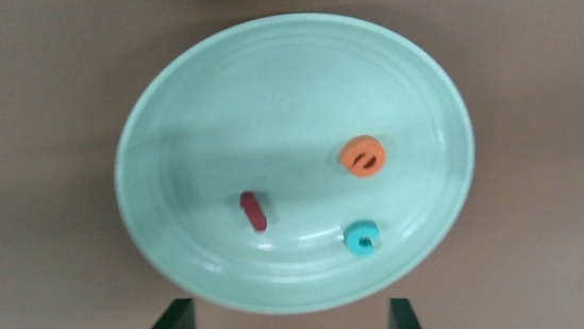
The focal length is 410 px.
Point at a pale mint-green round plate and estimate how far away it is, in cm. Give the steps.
Position in the image: (254, 111)
Edge pixels: (116, 163), (472, 163)
Apparent size = 472 - 116 = 356 px
Actual size ~ 19.4 cm
Depth = focal length * actual size / apparent size = 410 * 19.4 / 356 = 22.3 cm
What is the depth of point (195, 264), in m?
0.26
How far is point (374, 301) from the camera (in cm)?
32.9
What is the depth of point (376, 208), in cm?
27.1
